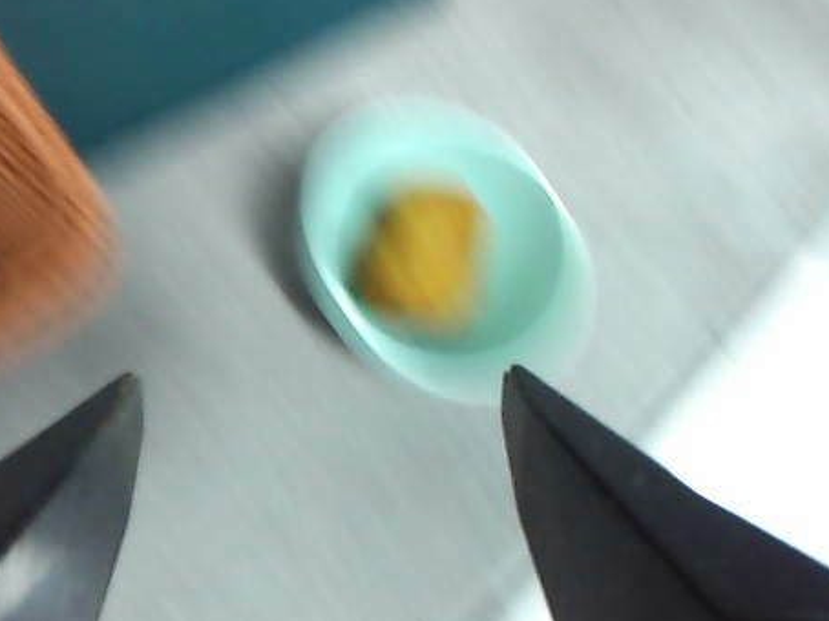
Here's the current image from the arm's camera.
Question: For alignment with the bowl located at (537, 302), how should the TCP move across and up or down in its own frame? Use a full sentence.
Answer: The alignment correction needed for the bowl located at (537, 302) in the tool frame is 8.8 centimeters to the right and 9.4 centimeters down.

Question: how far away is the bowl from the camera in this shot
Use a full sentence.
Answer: In this image, the depth of the bowl is roughly 34.9 centimeters.

